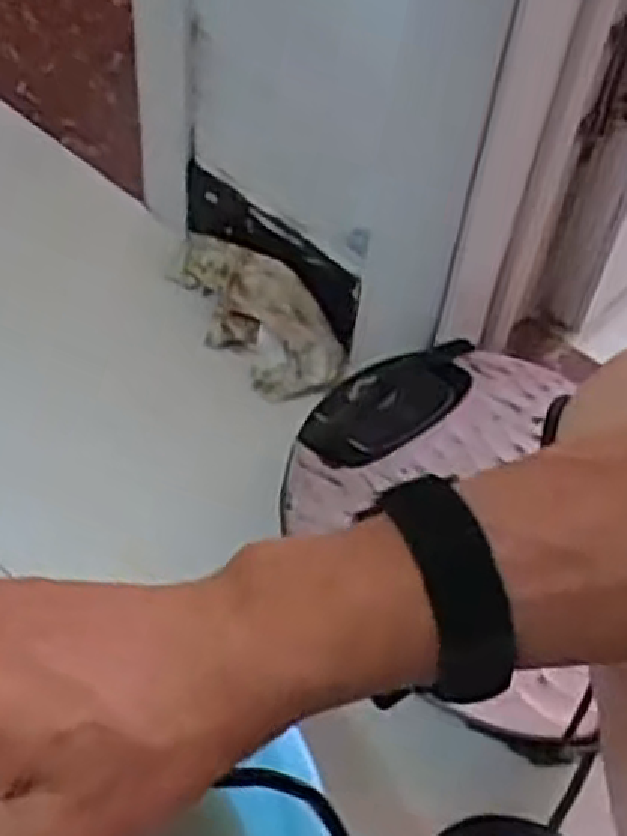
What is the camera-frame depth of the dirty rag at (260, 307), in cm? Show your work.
Edge pixels: (183, 241), (333, 383)
Actual size across the view ≈ 17.7 cm
Size in the image = √((333 - 183)² + (383 - 241)²) = 207 px
Focal length ≈ 1120 px
Distance = focal length · actual size / size in the image = 1120 · 17.7 / 207 = 95.8 cm
